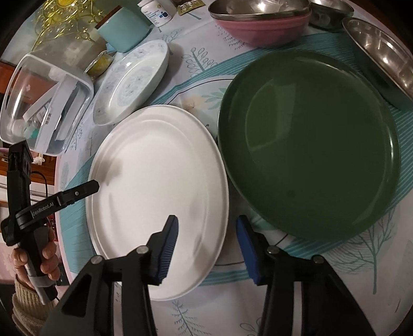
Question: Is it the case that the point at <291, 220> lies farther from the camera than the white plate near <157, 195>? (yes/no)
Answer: No

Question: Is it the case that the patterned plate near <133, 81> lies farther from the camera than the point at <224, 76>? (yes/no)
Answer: Yes

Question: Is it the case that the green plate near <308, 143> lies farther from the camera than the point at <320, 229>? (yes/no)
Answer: Yes

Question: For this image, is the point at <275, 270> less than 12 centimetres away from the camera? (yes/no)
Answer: Yes

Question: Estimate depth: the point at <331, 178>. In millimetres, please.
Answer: Approximately 98 millimetres

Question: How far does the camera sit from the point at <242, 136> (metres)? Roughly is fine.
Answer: Approximately 0.13 metres

